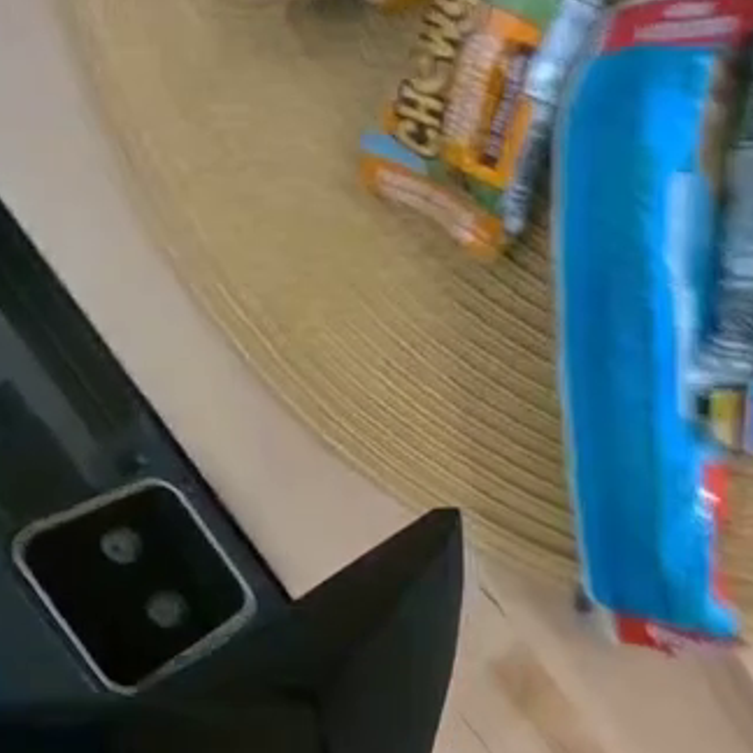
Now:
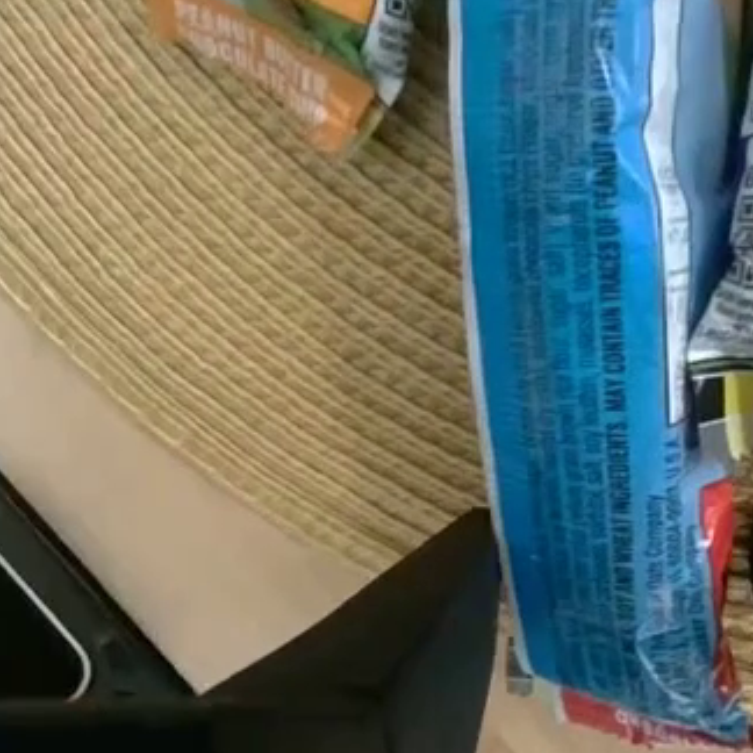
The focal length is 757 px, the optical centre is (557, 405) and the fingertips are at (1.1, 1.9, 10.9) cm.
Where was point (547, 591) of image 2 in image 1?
[604, 539]
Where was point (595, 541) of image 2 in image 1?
[637, 500]
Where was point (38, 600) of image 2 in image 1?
[219, 548]
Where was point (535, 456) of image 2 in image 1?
[600, 444]
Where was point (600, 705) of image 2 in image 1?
[639, 622]
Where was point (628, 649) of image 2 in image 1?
[658, 577]
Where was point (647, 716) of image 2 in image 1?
[670, 626]
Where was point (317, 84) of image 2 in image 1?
[467, 220]
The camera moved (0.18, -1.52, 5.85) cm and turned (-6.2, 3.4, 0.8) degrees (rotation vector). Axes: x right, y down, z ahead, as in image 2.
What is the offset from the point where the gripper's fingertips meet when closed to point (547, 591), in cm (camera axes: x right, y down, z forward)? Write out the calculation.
Same point in image 1: (604, 539)
Lens distortion: small
Without the rotation = (604, 539) rotated by (6.2, -3.4, -0.8) degrees = (560, 455)
Shift in y = 455 - 591 = -136 px
Pixels from centre = 455 - 405 = 50 px
Depth = (focal length * move down - pixels from centre * move ahead) / shift = (757 * (-1.52) - 50 * 5.85) / (-136) = (-1150.64 - 292.5) / (-136) = -1443.14 / (-136) = 10.6 cm
Right of the camera = (x - centre x) * depth / focal length = (547 - 557) * 10.6 / 757 = -0.1 cm
Down from the camera = (y - centre y) * depth / focal length = (591 - 405) * 10.6 / 757 = 2.6 cm
From the fingertips = (right, down, depth) - fingertips = (-0.1, 2.6, 10.6) - (1.1, 1.9, 10.9) = (-1.2, 0.7, -0.3) cm
Between the fingers? yes
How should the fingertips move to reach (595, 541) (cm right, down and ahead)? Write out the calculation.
Same point in image 1: (637, 500)
Lens distortion: small
Without the rotation = (637, 500) rotated by (6.2, -3.4, -0.8) degrees = (592, 417)
Shift in y = 417 - 541 = -124 px
Pixels from centre = 417 - 405 = 12 px
Depth = (focal length * move down - pixels from centre * move ahead) / shift = (757 * (-1.52) - 12 * 5.85) / (-124) = (-1150.64 - 70.2) / (-124) = -1220.84 / (-124) = 9.8 cm
Right of the camera = (x - centre x) * depth / focal length = (595 - 557) * 9.8 / 757 = 0.5 cm
Down from the camera = (y - centre y) * depth / focal length = (541 - 405) * 9.8 / 757 = 1.8 cm
From the fingertips = (right, down, depth) - fingertips = (0.5, 1.8, 9.8) - (1.1, 1.9, 10.9) = (-0.6, -0.1, -1.1) cm
Between the fingers? yes
